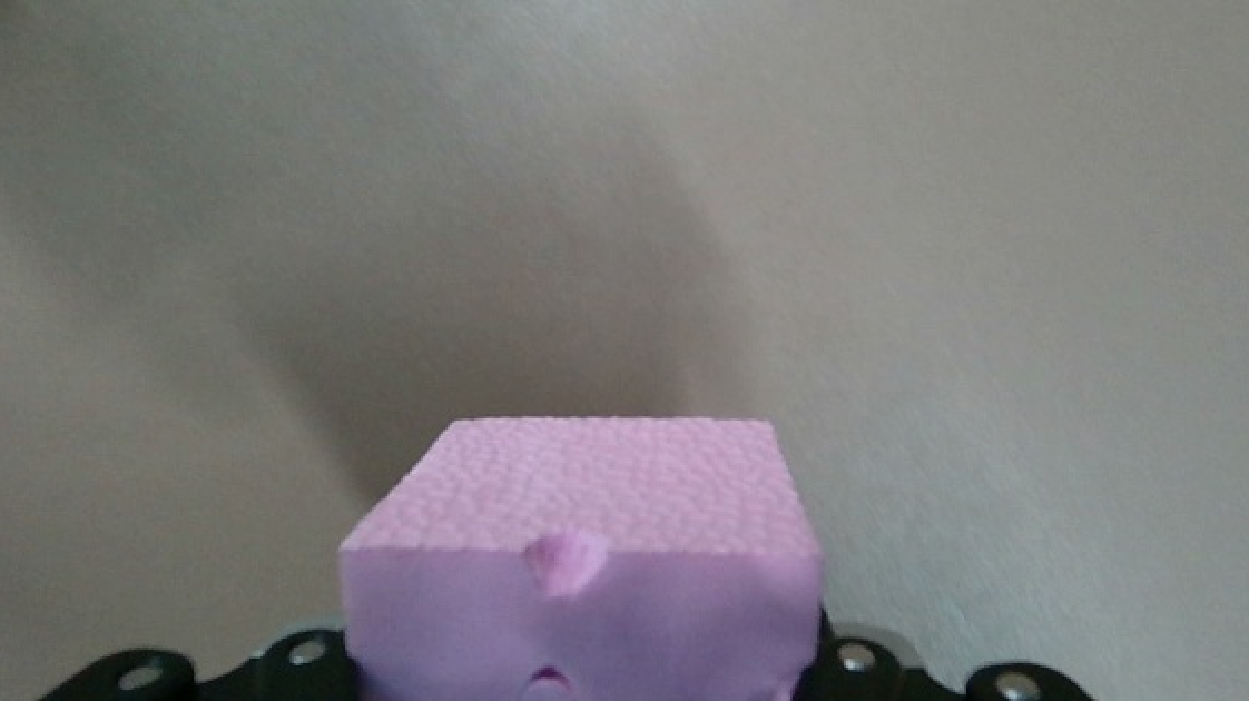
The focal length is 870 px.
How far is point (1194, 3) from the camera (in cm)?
19.1
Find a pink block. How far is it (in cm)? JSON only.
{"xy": [579, 595], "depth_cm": 10.5}
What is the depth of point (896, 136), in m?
0.19
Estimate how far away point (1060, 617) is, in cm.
20.5
